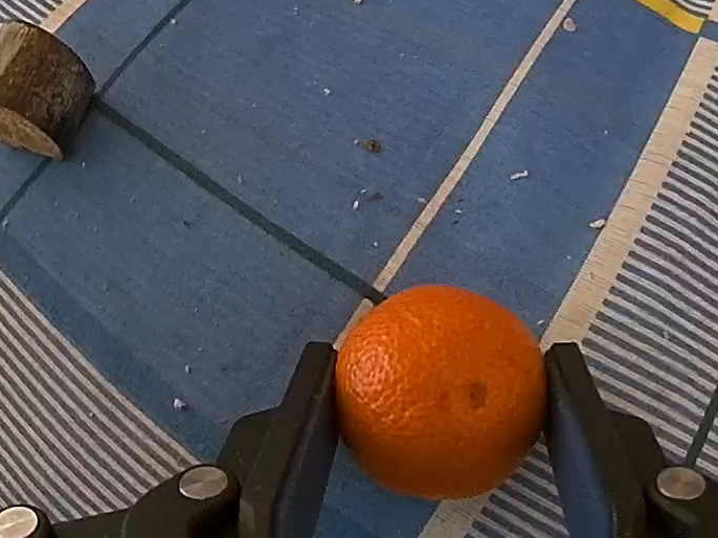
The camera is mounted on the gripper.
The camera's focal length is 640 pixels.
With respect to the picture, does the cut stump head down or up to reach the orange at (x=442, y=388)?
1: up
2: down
2
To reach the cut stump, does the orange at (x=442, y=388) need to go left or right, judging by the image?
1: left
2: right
1
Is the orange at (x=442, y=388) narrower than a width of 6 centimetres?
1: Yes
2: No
1
